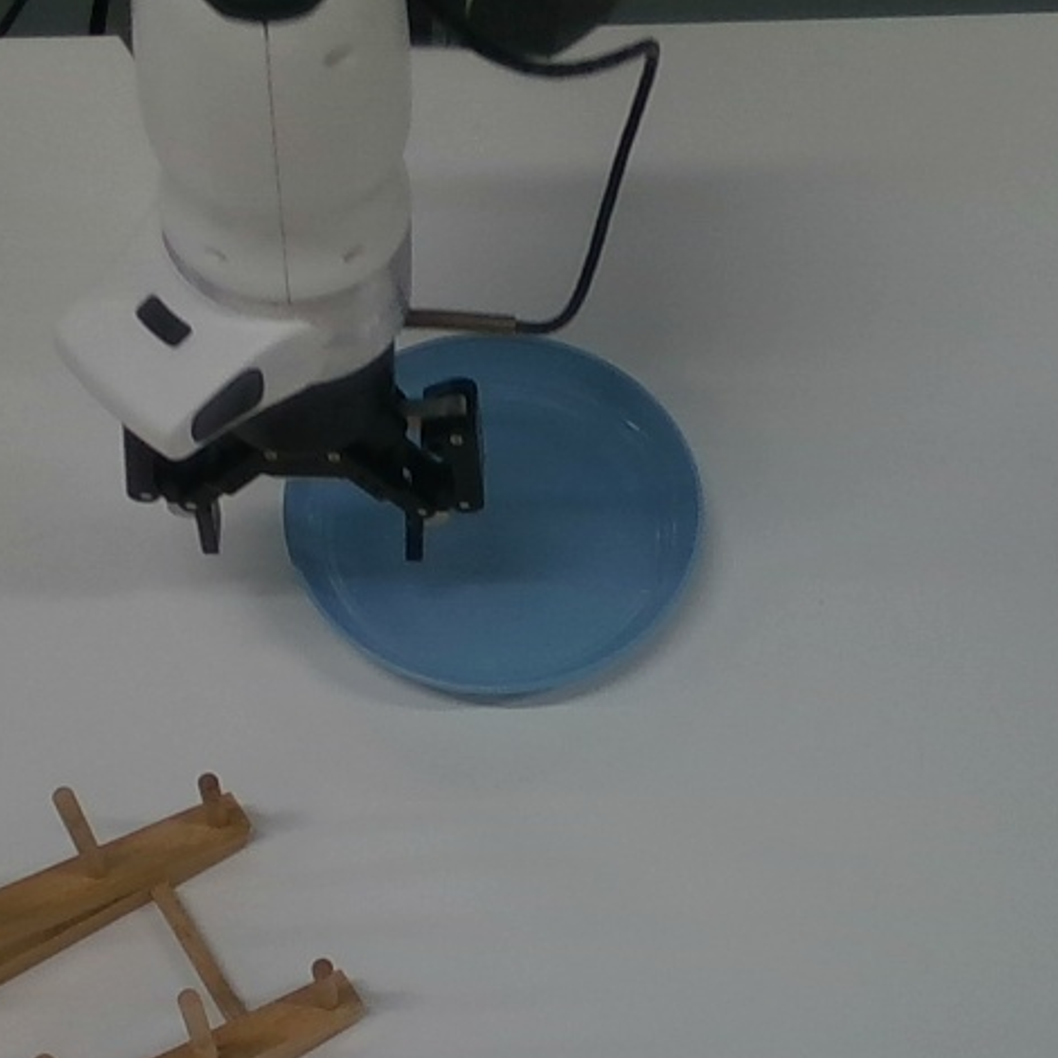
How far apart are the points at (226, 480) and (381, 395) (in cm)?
8.8
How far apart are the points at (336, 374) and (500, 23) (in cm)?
13.8
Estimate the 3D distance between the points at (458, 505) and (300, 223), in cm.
21.4
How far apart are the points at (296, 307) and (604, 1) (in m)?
0.152
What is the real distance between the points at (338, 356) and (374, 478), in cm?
11.2
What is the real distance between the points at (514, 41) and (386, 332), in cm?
11.0
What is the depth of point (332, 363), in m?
0.721
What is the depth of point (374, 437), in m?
0.812
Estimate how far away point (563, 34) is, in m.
0.695
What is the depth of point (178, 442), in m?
0.699
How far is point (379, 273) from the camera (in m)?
0.696
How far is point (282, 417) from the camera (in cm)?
75.6
